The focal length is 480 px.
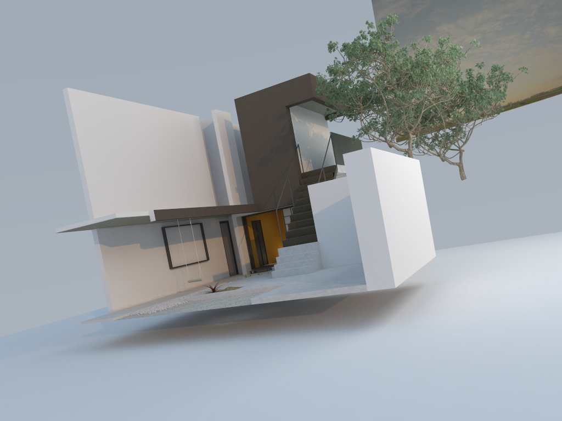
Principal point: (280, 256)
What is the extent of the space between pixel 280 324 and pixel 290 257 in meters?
3.10

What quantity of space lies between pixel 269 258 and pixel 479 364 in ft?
43.8

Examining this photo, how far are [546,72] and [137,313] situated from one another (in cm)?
1990

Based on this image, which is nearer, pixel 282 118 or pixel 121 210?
pixel 121 210

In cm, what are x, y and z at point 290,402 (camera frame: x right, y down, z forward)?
(10, 164, 543)

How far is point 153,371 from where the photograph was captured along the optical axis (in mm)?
8152

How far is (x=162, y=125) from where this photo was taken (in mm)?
15283

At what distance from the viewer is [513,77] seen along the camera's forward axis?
21.9 meters

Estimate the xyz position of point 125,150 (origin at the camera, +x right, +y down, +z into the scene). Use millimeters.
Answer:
(-4396, -2992, 13691)

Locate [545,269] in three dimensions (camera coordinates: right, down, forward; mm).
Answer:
(5858, 304, 10719)

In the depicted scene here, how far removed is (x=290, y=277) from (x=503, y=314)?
562 cm

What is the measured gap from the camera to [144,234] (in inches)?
546

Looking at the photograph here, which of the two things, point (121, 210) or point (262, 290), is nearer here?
point (262, 290)

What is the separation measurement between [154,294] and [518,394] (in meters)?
11.0

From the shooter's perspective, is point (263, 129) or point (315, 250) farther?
point (263, 129)

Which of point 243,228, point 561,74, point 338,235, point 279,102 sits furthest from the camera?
point 561,74

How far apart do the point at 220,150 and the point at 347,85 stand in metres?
5.43

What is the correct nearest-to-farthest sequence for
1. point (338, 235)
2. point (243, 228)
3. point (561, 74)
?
point (338, 235) < point (243, 228) < point (561, 74)

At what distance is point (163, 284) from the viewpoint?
14.3m

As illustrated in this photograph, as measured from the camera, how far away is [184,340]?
10.4 m

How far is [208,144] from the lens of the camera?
17.9 metres

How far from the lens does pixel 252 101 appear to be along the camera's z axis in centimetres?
1562

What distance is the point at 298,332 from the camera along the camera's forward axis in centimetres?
908
